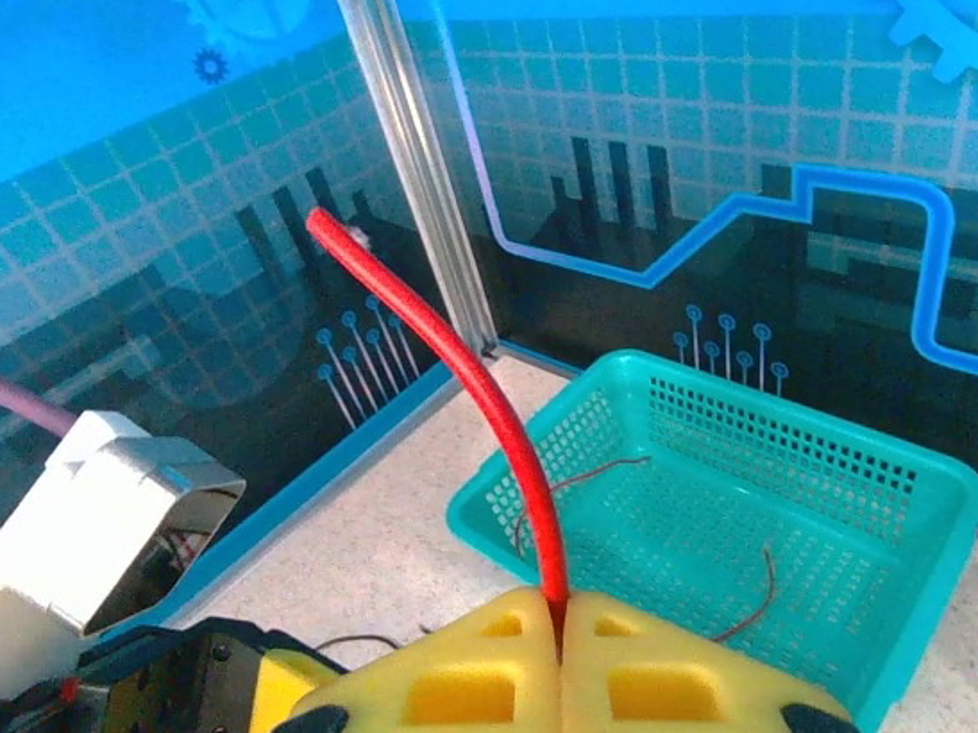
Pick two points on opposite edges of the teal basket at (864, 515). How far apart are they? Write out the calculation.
True span ≈ 35.1 cm
Edges: (542, 410), (940, 612)
Apparent span = √((940 − 542)² + (612 − 410)²) = 446 px
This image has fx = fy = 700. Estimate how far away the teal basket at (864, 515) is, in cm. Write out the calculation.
Depth = focal length × true span ÷ apparent span = 700 × 35.1 ÷ 446 = 55.1 cm
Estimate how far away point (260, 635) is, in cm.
23.7
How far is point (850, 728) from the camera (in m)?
0.060
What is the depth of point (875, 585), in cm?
56.7
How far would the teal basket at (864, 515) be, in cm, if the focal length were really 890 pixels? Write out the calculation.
Depth = focal length × true span ÷ apparent span = 890 × 35.1 ÷ 446 = 70.0 cm
